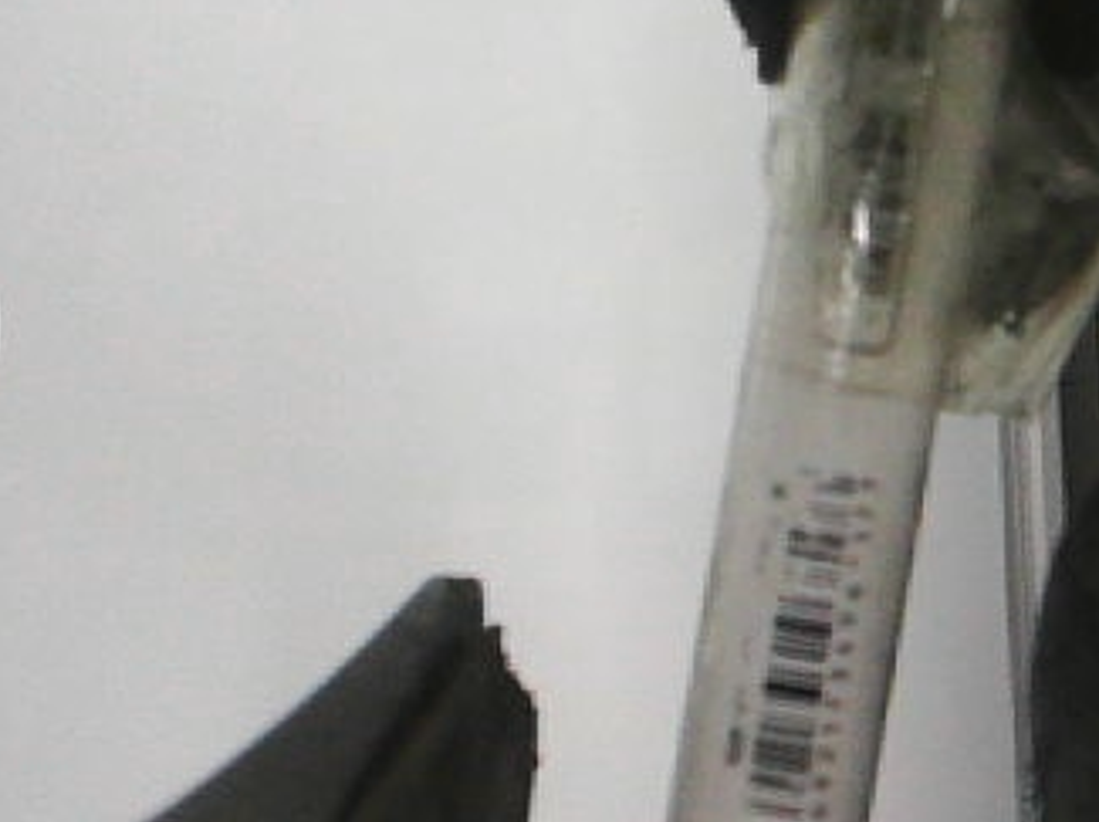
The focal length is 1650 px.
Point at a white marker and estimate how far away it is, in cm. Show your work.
Position in the image: (901, 52)
Edge pixels: (729, 472), (919, 505)
Size in the image = √((919 - 729)² + (505 - 472)²) = 193 px
True size ≈ 1.3 cm
Distance = focal length · true size / size in the image = 1650 · 1.3 / 193 = 11.1 cm
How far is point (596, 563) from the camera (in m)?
0.339
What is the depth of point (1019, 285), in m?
0.126
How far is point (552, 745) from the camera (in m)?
0.330
